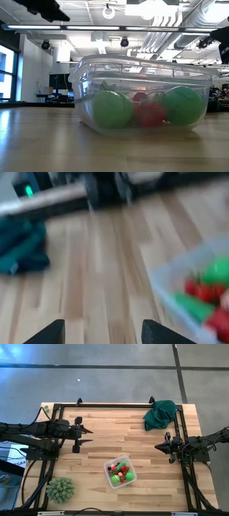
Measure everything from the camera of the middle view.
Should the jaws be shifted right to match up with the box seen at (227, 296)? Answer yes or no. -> yes
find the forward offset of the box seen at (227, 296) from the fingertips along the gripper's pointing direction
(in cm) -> 22.0 cm
